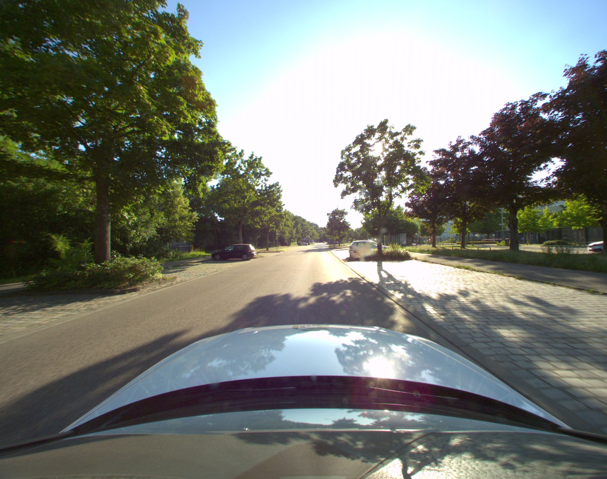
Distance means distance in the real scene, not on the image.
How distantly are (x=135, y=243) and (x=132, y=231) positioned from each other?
0.98 meters

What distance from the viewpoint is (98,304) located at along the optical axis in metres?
6.39

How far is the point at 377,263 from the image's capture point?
15.0m

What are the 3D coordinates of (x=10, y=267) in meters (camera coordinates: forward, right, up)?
(11.31, -14.78, -1.47)

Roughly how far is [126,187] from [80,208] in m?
7.82

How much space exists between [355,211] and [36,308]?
16537 millimetres

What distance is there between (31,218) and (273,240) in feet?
185

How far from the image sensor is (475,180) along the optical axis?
18767mm

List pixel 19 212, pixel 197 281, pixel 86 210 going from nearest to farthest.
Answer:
pixel 197 281 → pixel 19 212 → pixel 86 210

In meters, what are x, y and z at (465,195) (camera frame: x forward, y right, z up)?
(19.39, 13.46, 3.62)

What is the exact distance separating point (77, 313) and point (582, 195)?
21677 millimetres

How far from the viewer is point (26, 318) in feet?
17.3

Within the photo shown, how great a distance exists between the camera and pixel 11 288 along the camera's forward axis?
8.71 meters

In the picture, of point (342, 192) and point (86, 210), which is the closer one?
point (86, 210)

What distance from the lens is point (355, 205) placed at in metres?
18.5

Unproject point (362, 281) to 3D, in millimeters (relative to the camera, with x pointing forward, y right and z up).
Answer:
(8655, 2100, -1649)

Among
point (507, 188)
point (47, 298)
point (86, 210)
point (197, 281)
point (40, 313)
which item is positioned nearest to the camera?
point (40, 313)

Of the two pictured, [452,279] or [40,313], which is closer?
[40,313]

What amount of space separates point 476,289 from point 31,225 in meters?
20.5

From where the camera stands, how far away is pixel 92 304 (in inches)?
251

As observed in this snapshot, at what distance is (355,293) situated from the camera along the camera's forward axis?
21.9ft

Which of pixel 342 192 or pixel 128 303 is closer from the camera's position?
pixel 128 303

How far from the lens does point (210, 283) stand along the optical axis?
9.33 metres
